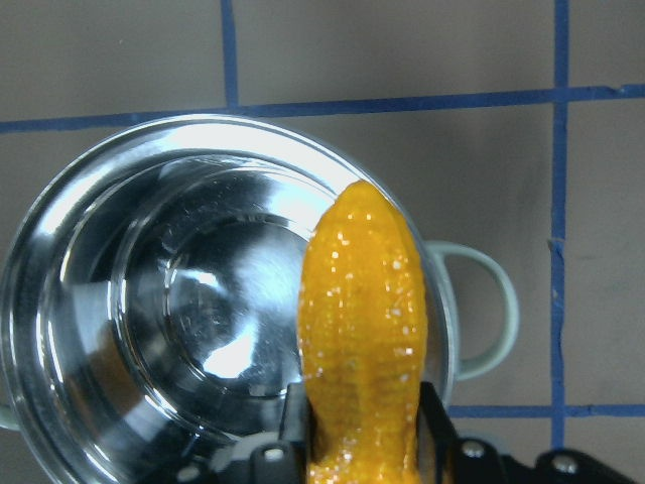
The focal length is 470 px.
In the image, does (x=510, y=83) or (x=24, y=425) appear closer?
(x=24, y=425)

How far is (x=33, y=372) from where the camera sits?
25.5cm

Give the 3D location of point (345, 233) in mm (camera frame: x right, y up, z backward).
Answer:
(5, 2, -148)

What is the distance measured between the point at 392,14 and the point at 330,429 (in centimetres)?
29.9

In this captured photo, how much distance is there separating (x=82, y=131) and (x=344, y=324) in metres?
0.323

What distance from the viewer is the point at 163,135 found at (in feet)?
0.753

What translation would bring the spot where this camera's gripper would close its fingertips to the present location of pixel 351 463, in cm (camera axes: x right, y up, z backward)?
(-0.4, -0.6, 2.3)

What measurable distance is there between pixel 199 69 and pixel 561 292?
1.053 feet

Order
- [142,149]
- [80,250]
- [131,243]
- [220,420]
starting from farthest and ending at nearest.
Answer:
[220,420]
[131,243]
[80,250]
[142,149]

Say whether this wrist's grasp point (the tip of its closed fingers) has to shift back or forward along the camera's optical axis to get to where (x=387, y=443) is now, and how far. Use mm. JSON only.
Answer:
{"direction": "back", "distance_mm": 22}

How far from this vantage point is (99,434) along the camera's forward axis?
271 mm

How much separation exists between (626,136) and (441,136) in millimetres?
130

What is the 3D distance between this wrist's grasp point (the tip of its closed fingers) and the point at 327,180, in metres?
0.110

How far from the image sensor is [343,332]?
0.139 metres

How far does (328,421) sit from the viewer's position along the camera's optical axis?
130 millimetres

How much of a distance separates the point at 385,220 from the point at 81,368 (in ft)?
0.736

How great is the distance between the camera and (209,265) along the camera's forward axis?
1.074ft

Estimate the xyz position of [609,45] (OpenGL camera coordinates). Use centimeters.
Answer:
(19.7, 13.6, -32.5)

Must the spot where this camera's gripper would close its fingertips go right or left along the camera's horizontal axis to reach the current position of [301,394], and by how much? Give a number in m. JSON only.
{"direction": "left", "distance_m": 0.019}

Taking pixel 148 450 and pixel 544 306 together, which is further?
pixel 544 306

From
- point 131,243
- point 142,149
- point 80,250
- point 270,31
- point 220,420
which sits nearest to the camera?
point 142,149

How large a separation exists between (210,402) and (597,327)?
28.9 centimetres

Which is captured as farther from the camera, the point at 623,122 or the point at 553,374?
the point at 553,374

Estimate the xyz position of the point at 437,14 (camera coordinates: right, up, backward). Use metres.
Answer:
(0.078, 0.161, -0.334)

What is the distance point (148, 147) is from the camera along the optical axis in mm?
232

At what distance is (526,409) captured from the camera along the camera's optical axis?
0.359m

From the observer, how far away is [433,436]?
0.119m
